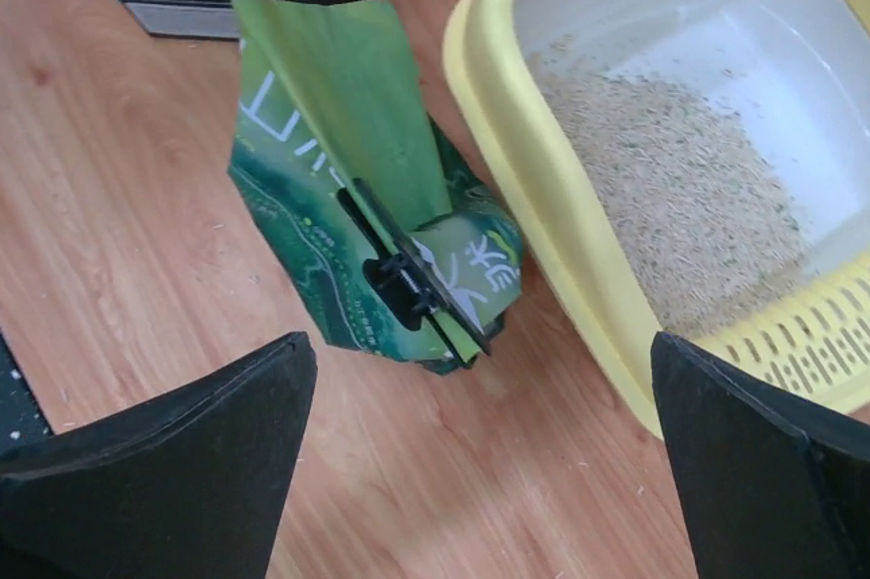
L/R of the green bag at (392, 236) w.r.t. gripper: left
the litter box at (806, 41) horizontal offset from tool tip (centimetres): right: 25.2
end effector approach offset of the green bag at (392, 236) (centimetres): 9.6
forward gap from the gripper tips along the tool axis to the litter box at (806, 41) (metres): 0.342
